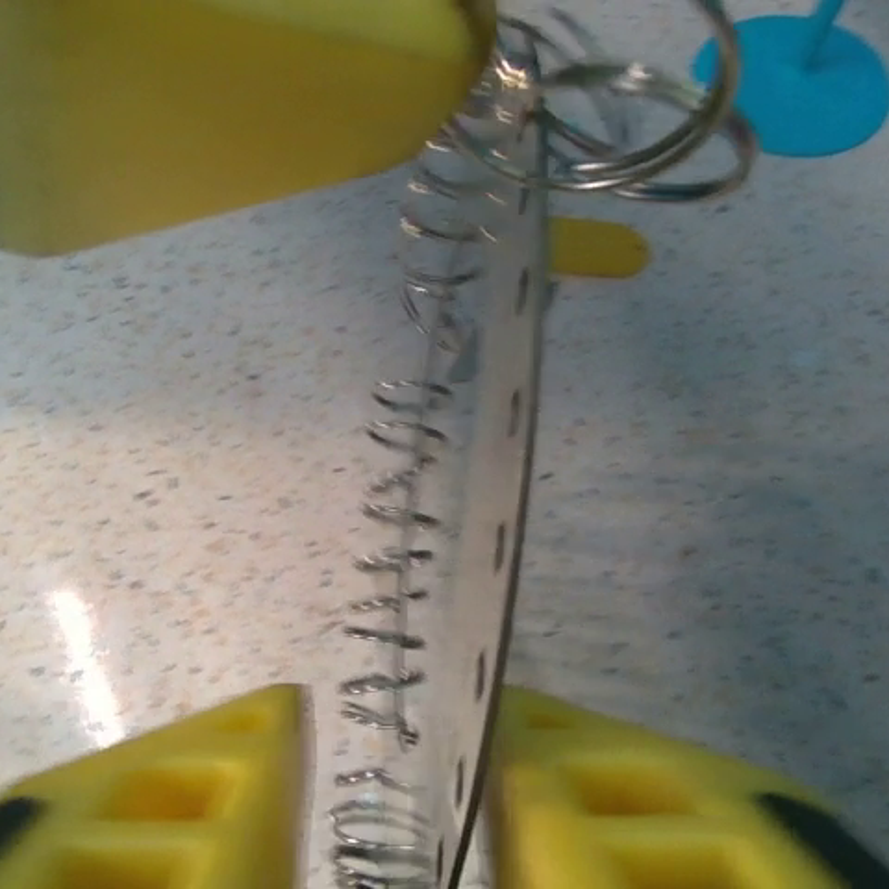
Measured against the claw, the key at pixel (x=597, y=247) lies right.
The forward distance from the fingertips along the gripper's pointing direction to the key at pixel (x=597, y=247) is 19.6 cm.
